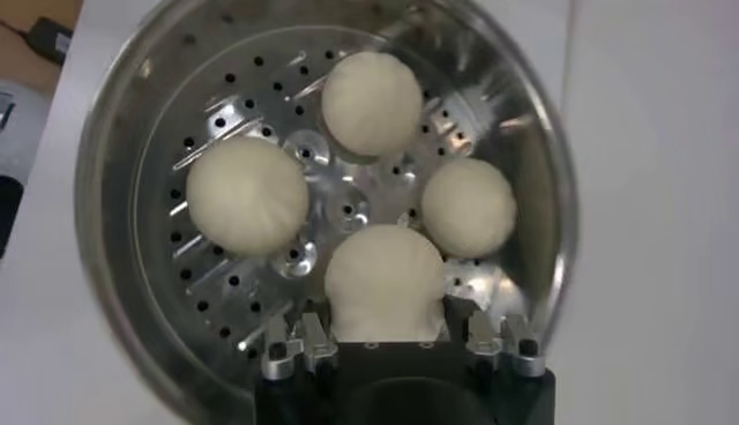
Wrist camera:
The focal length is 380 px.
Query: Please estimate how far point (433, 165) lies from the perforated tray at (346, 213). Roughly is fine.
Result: 82 millimeters.
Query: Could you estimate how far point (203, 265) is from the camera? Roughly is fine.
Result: 248 millimeters.
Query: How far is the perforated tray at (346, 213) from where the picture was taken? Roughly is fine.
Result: 286 millimeters.
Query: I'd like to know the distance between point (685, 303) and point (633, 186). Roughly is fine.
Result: 140 millimeters.
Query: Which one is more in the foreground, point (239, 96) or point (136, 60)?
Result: Point (136, 60).
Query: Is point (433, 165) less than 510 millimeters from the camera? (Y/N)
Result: Y.
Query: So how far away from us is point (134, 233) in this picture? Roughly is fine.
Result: 232 millimeters.
